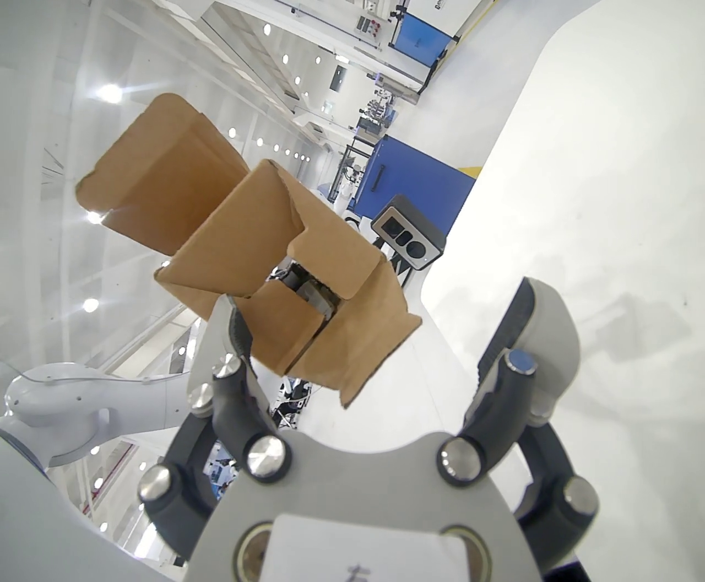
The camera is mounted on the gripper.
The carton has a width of 3.3 inches.
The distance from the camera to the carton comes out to 5.6 inches.
